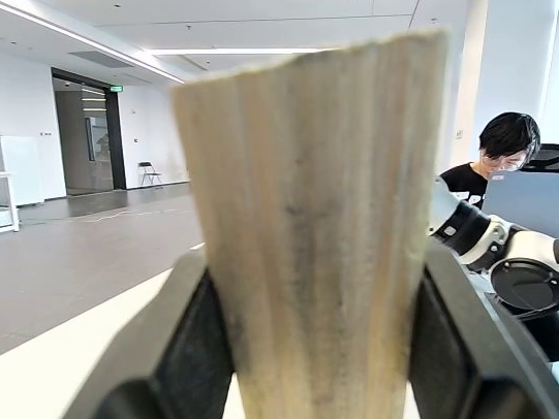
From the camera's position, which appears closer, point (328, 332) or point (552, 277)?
point (328, 332)

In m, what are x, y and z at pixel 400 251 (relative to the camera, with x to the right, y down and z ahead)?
(0.024, 0.008, 0.060)

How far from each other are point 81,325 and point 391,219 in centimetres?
58.1

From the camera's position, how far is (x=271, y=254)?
0.06 meters

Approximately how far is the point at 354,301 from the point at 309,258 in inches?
0.52

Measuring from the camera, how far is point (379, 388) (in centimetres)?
6.8

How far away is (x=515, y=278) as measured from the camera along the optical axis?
0.30 m

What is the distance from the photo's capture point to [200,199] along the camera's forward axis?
0.213ft

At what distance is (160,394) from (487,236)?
36.4cm

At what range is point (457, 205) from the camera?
0.32m

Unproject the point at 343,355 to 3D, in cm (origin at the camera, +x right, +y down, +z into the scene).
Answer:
(1.4, 3.1, 6.5)

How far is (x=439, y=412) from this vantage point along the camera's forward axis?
0.06m

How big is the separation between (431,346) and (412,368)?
1.2 cm

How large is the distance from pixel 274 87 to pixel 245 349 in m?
0.06

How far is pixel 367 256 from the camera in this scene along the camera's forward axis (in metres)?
0.06

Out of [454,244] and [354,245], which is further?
[454,244]

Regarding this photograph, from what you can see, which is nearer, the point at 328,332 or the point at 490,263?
the point at 328,332

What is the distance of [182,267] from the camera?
7.1 cm

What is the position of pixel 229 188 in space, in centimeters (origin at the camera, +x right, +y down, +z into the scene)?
(-1.0, -0.4, 6.2)

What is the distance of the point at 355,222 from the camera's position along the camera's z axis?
59 millimetres
